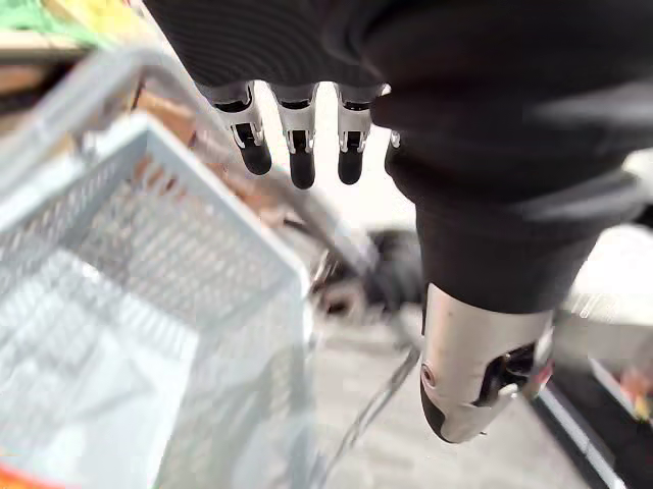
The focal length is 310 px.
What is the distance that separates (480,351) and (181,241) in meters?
0.34

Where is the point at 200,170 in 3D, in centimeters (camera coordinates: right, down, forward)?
(-12.9, -8.0, 29.6)

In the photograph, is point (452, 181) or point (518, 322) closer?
point (452, 181)

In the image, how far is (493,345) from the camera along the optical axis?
12.6cm

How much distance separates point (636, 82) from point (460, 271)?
0.06m

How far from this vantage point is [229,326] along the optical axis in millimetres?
417

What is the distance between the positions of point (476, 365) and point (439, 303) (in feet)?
0.13

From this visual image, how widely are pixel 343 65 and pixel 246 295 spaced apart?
370 mm

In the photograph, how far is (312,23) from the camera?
61mm

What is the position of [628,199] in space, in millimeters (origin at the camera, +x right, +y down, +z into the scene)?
(65, -12, 68)

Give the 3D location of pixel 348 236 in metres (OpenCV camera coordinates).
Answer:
(0.012, -0.015, 0.273)

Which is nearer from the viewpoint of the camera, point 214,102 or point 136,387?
point 214,102

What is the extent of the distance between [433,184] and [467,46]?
0.094ft

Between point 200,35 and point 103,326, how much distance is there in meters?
0.38

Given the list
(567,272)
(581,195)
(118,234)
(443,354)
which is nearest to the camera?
(581,195)

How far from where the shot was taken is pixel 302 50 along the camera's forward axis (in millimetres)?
67

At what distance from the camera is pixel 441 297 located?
0.12 metres

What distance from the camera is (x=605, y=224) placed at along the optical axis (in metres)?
0.07

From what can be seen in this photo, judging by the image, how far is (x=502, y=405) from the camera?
0.16 meters

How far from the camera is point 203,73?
82 mm

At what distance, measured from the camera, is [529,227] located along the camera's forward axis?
75 mm

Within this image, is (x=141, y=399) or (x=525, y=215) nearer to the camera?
(x=525, y=215)

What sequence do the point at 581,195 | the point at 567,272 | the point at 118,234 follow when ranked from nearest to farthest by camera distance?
the point at 581,195 → the point at 567,272 → the point at 118,234
